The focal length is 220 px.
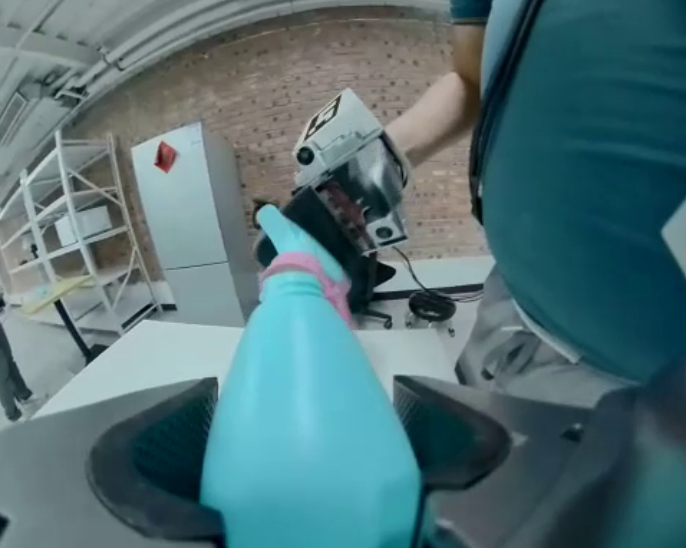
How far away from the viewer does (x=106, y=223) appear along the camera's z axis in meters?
1.296

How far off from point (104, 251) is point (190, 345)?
2774 mm

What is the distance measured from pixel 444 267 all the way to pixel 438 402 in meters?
2.122

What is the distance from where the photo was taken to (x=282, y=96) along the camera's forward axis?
4.393ft

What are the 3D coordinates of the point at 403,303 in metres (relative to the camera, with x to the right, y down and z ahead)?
(0.554, 0.264, 1.958)

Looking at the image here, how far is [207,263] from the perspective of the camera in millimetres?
1192

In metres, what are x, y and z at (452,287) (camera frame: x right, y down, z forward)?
(1.077, 0.129, 2.066)

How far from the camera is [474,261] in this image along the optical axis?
197.6 cm

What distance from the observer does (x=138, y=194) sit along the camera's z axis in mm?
1475

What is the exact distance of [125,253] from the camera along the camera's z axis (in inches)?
66.28

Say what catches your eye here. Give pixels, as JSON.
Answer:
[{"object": "teal spray bottle", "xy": [297, 367]}, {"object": "pink collar", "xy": [335, 293]}]

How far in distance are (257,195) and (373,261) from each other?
1.107 m

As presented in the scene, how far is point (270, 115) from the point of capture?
138.9 cm

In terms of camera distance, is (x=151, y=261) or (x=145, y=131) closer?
(x=145, y=131)

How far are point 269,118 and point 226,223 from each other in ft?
3.026

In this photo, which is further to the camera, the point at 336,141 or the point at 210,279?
the point at 210,279

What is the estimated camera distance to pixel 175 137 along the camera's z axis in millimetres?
869

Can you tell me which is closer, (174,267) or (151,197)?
(151,197)
